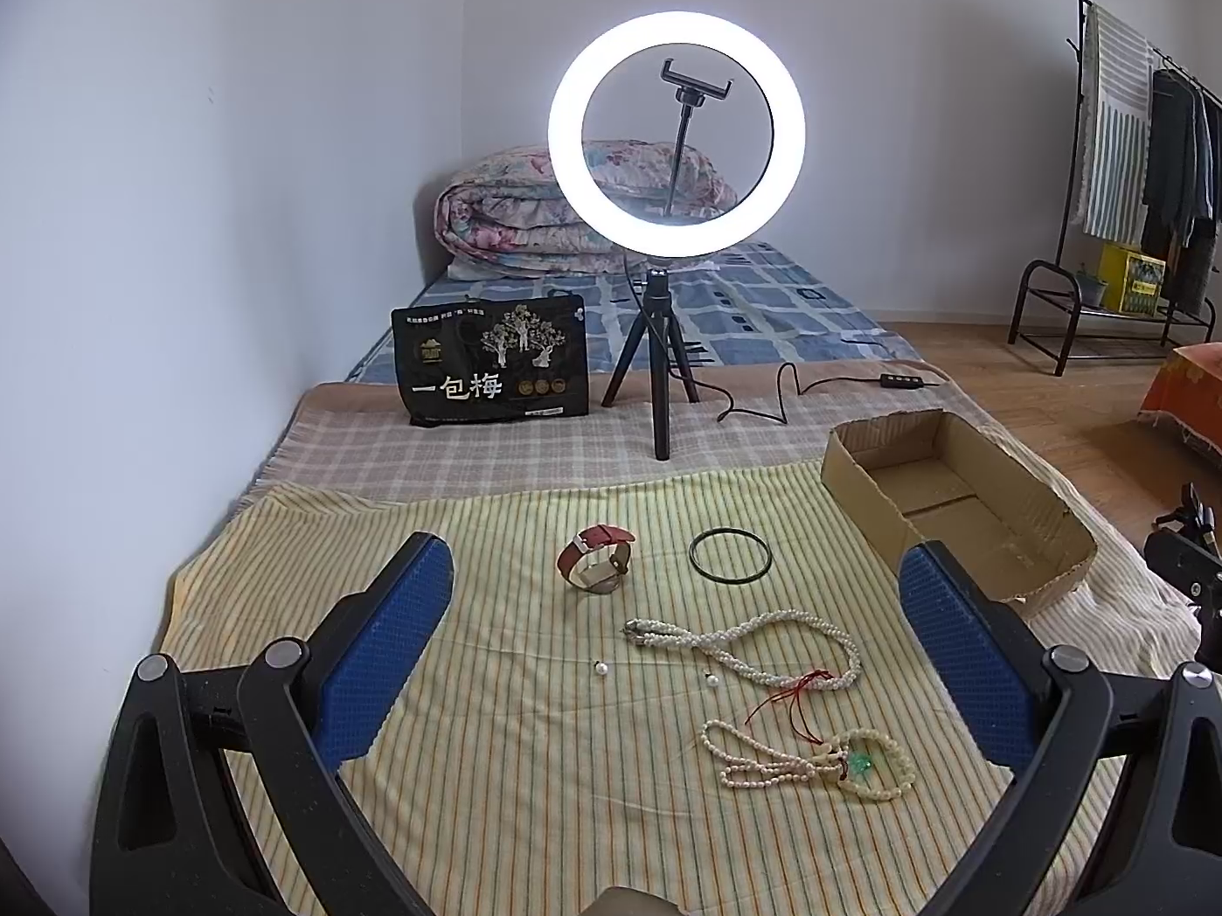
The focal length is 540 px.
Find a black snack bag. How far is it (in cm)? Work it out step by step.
Location: (473, 362)
Edge pixels: (487, 299), (495, 421)
Span in pixels = √((495 - 487)² + (421 - 299)²) = 122 px
Real span ≈ 14.4 cm
Distance = focal length × real span / span in pixels = 540 × 14.4 / 122 = 63.7 cm
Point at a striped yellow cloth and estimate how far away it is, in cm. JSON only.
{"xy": [521, 780], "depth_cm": 25.2}
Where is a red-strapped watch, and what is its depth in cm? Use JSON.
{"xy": [604, 575], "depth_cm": 41.4}
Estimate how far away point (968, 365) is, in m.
1.67
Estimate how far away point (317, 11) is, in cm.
50.8
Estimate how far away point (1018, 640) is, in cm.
6.7
